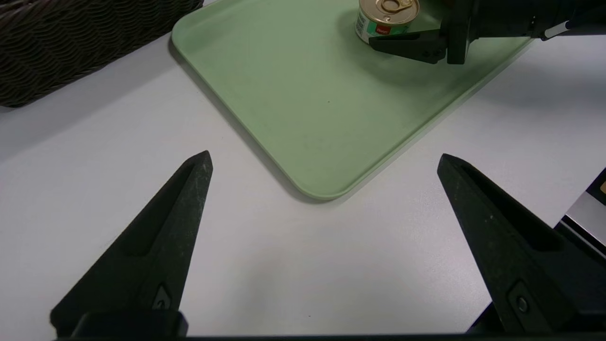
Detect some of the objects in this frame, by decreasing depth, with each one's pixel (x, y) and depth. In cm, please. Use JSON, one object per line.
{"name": "green tray", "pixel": [329, 108], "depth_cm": 31.4}
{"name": "dark brown wicker basket", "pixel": [46, 46], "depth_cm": 26.1}

